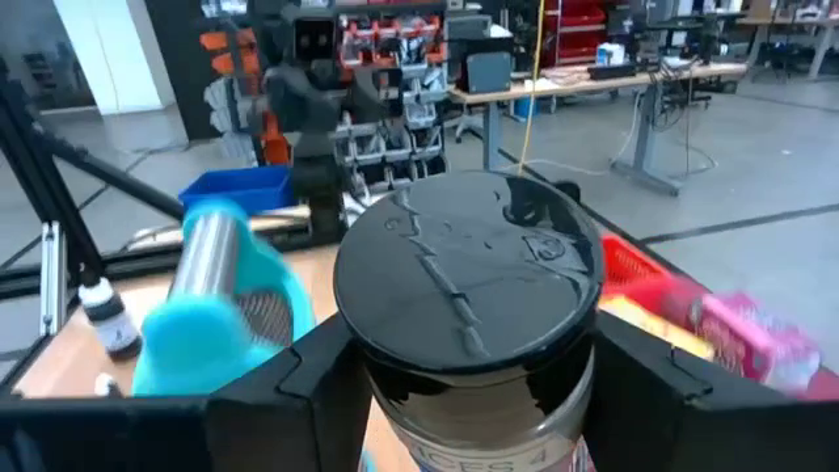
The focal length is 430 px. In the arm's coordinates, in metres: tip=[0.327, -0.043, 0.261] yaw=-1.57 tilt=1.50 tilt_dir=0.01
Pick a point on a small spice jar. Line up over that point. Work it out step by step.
Small spice jar: pixel (466, 302)
Spot straight below the gripper: (462, 310)
Offset right in the image ≈ -0.002 m
Offset up in the image ≈ -0.037 m
Image right, in the arm's axes = (cos(yaw), sin(yaw)) = (cos(-1.57), sin(-1.57)) = (0.001, -1.000)
Image up, in the arm's axes = (-sin(yaw), cos(yaw)) = (1.000, 0.001)
Move = offset right × image right + offset up × image up = -0.002 × (0.001, -1.000) + (-0.037) × (1.000, 0.001) = (-0.037, 0.002) m
New position = tip + move = (0.327, -0.043) + (-0.037, 0.002) = (0.290, -0.041) m
Length of the move = √((-0.037)² + 0.002²) = 0.037 m
Lined up before the move (within 0.02 m)? 0.037 ≥ 0.02, so no
